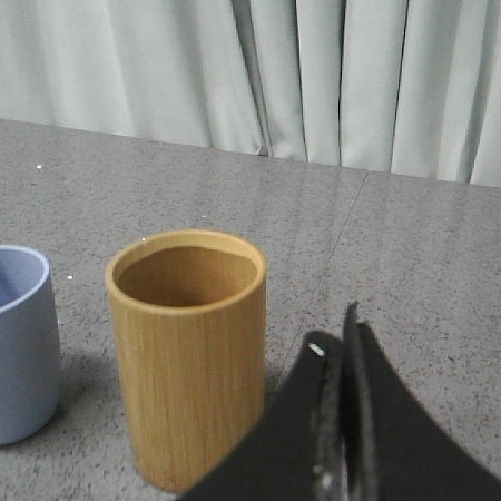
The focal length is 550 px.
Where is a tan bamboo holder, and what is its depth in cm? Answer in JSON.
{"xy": [185, 288], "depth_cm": 33.4}
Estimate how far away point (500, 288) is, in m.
0.522
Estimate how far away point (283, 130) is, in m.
0.763
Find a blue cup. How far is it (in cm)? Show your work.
Pixel: (17, 334)
Endpoints: (18, 246), (18, 440)
Span in the image = 440 - 246 = 194 px
Real span ≈ 11.7 cm
Depth = focal length * real span / span in the image = 550 * 11.7 / 194 = 33.2 cm
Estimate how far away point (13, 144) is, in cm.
77.0
